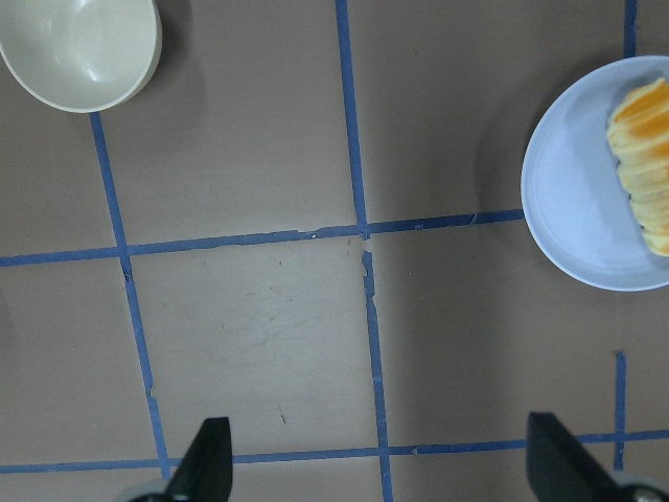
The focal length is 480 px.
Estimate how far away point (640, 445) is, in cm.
49.3
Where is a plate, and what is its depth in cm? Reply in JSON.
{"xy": [574, 199], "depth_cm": 44.5}
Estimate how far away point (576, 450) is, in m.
0.121
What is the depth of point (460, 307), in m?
0.474
